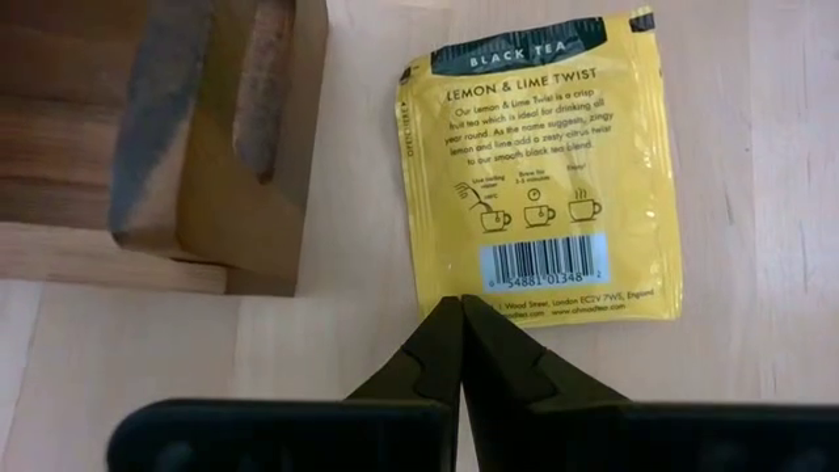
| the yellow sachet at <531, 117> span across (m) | 0.065 |
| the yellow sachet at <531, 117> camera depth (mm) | 102 |
